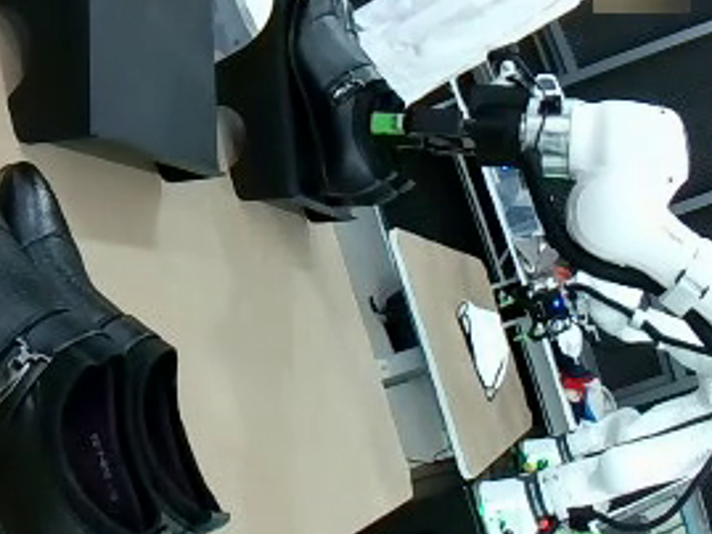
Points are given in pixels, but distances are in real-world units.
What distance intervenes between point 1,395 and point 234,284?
1.612 feet

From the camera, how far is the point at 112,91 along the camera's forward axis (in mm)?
679

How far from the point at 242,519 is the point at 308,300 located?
1.297 feet

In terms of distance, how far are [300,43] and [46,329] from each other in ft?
2.096

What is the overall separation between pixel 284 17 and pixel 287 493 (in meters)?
0.519

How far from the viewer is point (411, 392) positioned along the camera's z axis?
229.1cm

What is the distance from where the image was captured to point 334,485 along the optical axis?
101.2cm

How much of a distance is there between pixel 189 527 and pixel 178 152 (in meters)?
0.347

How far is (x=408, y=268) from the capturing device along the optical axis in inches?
88.40

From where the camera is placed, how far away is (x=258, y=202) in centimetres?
108.6

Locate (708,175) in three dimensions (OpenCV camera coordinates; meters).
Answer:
(1.693, -0.443, 4.398)

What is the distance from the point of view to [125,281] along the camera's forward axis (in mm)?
748

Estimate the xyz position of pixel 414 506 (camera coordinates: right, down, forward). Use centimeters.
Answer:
(13.5, 53.6, 211.0)

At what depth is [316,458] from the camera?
0.997 meters

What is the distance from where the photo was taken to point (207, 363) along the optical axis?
2.734 ft

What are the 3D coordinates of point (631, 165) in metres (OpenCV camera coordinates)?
(0.284, -0.106, 0.961)

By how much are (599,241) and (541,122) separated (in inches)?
5.89

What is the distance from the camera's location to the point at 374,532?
2144 millimetres
